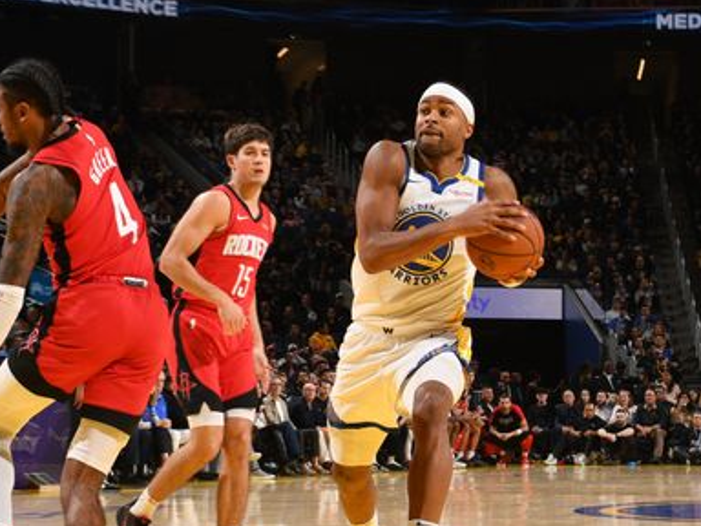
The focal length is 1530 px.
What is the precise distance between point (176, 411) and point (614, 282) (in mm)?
12791

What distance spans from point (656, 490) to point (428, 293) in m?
10.6

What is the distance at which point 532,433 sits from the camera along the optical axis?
78.9ft

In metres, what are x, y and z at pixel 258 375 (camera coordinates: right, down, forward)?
(-0.47, 0.57, 7.72)

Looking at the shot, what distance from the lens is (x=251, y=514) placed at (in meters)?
12.4

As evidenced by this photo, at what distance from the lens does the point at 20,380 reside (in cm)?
576

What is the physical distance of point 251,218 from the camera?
315 inches

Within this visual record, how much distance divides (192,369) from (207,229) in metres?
0.71

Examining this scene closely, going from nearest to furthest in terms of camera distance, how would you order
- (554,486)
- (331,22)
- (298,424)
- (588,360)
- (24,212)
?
(24,212), (554,486), (298,424), (588,360), (331,22)

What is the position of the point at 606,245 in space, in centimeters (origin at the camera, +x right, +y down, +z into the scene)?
(519, -35, 3079)

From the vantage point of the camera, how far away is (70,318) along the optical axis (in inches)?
225

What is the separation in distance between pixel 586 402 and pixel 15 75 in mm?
19523

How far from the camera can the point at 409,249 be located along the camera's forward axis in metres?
5.70

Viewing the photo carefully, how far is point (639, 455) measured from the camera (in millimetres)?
23549

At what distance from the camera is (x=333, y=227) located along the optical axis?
99.3ft

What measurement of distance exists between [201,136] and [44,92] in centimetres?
2787

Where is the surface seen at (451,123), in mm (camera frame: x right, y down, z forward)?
(412, -568, 6218)

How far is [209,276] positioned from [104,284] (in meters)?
2.12

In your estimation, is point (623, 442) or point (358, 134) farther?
point (358, 134)

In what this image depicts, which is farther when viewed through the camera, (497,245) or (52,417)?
(52,417)

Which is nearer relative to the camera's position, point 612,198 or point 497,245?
point 497,245

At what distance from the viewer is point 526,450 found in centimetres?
2354

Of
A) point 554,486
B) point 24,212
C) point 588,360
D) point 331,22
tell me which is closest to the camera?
point 24,212
